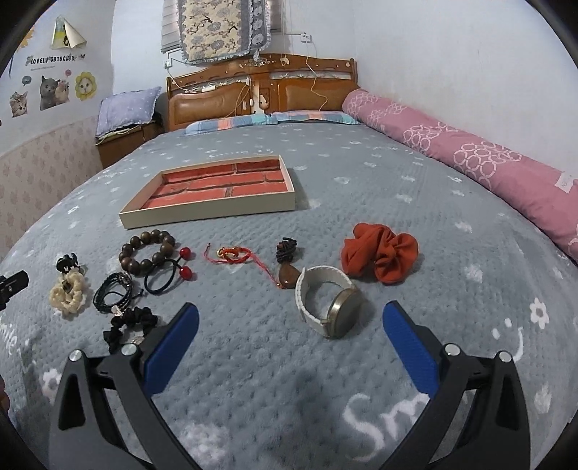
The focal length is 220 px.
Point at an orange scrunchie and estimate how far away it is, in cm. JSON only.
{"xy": [379, 255], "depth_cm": 21.6}
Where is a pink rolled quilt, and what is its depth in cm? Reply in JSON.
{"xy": [470, 159], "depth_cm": 51.9}
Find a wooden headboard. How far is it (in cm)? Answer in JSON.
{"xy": [259, 90], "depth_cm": 162.4}
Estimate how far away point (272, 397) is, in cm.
13.3
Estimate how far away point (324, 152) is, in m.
0.698
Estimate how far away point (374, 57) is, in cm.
127.5
